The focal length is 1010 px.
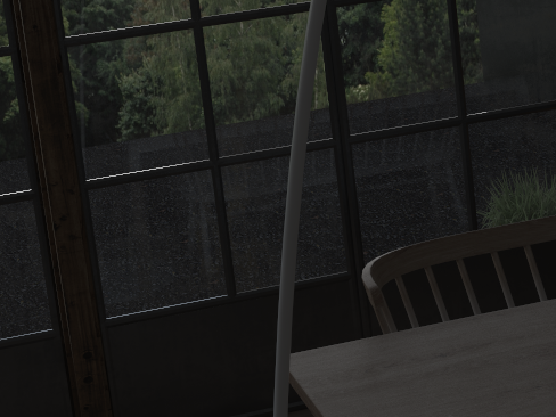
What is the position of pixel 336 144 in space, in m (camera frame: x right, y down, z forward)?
(0.18, -0.20, 3.16)

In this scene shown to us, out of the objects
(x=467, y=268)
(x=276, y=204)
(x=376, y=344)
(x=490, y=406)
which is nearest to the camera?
(x=490, y=406)

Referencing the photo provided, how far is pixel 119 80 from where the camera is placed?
2937 millimetres

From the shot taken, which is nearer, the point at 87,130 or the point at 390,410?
the point at 390,410

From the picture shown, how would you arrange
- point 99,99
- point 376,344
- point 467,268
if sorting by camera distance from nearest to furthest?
point 376,344 → point 99,99 → point 467,268

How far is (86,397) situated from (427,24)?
1531 millimetres

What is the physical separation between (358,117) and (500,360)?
152 centimetres

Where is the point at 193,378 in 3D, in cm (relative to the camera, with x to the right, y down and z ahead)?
(-26, 52, 321)

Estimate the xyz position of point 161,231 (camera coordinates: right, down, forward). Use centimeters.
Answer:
(-35, 7, 308)

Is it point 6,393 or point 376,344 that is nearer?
point 376,344

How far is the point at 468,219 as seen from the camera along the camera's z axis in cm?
335

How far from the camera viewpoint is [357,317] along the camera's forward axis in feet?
10.9

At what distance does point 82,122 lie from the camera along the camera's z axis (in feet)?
9.63

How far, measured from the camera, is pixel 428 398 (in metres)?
1.65

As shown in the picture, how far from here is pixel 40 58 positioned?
2716 mm

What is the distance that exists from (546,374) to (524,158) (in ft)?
5.78

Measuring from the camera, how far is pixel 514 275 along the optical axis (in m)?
3.44

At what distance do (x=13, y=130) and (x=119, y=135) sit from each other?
1.03 ft

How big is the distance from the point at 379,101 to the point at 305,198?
0.38 meters

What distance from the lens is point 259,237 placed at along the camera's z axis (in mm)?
3168

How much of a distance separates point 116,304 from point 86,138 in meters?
0.52

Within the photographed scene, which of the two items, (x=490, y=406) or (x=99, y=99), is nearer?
(x=490, y=406)

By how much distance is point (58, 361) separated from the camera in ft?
10.1
